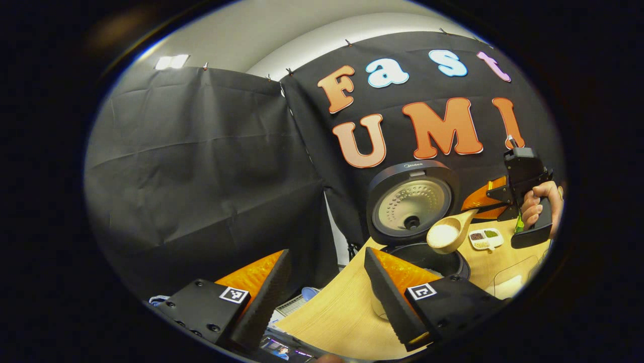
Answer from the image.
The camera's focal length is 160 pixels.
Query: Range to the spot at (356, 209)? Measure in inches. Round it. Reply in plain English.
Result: From the viewpoint of this photo, the spot at (356, 209) is 43 inches away.
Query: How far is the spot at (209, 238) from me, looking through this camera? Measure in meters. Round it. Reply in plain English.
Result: The estimated depth of the spot at (209, 238) from the camera is 0.47 meters.
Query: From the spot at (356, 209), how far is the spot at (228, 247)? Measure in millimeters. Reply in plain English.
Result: distance from the spot at (356, 209) to the spot at (228, 247) is roughly 845 millimeters
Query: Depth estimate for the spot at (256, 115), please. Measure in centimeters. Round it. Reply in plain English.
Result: The range from the camera to the spot at (256, 115) is 81 centimeters.
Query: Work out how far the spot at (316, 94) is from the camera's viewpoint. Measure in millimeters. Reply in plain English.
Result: The spot at (316, 94) lies at roughly 949 millimeters from the camera.
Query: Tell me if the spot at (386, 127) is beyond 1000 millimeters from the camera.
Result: no
